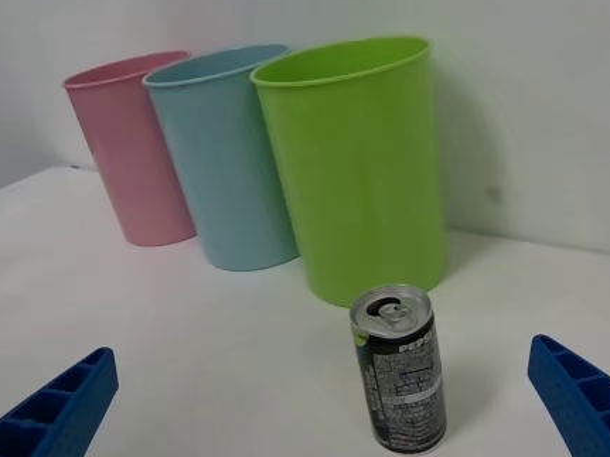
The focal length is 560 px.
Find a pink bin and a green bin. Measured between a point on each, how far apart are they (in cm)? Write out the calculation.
Pink bin: at (113, 109), depth ≈ 64.6 cm
Green bin: at (357, 154), depth ≈ 45.9 cm
Gap across the image ≈ 27.9 cm
Depth gap = 64.6 - 45.9 = 18.7 cm
Straight-line distance = sqrt(gap across the image^2 + depth gap^2) = sqrt(27.9^2 + 18.7^2) = 33.6 cm
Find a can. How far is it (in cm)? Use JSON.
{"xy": [396, 345], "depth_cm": 33.1}
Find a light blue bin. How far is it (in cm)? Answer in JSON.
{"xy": [213, 126], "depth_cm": 55.6}
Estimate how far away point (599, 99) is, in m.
0.479
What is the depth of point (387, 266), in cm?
50.6
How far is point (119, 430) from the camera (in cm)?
43.9
